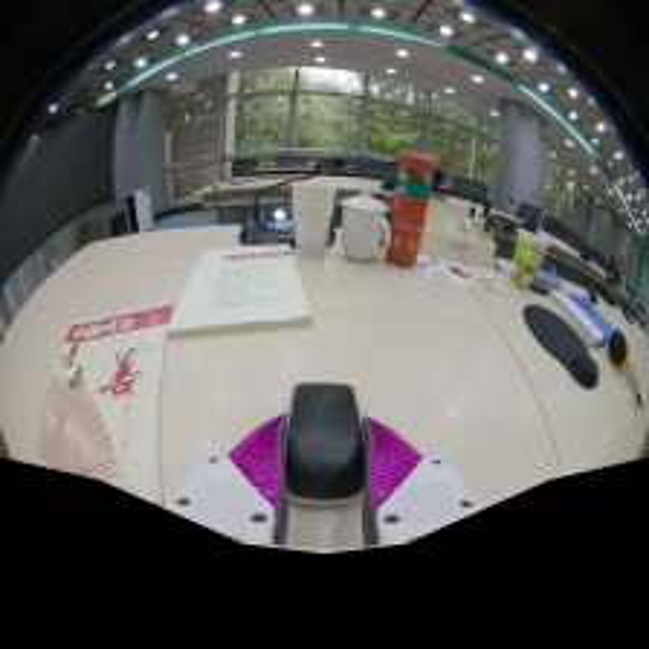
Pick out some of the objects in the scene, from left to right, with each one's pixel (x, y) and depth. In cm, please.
- white paper booklet: [241, 288]; 35.0 cm
- white paper cup: [314, 198]; 39.2 cm
- white mug: [366, 230]; 41.9 cm
- red bottle: [409, 204]; 39.5 cm
- sticker sheet: [441, 270]; 47.5 cm
- beige box: [447, 233]; 53.6 cm
- green and white cup: [531, 250]; 39.0 cm

